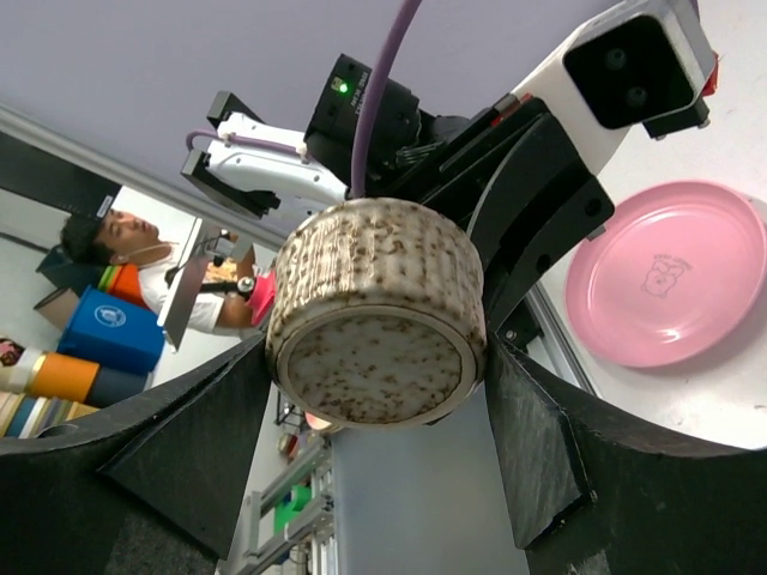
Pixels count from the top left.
- how far left-right is the speckled cup relative to the hand
- 0.001 metres right
- Report the distance the pink plate at 666,282 lies ahead of the fingertips along the gripper's heading.
[a] 0.223 metres
[b] 0.973 metres
[c] 0.107 metres
[d] 0.465 metres
- [a]
- How much do the fingers need to go left or right to get in line with the pink plate at 666,282?
[a] 0.278 metres left
[b] 0.278 metres right
- [b]
- How much distance separates the camera from the speckled cup?
[a] 0.083 metres
[b] 0.132 metres
- [b]
